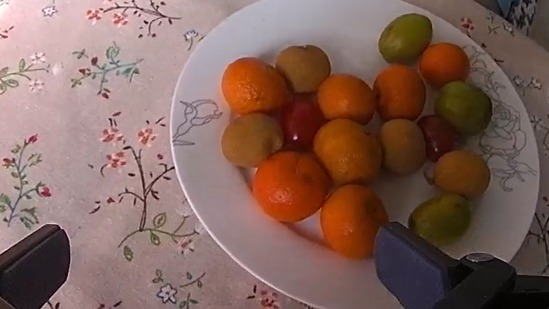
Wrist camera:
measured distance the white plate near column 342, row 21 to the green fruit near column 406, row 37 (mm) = 45
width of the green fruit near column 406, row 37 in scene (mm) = 25
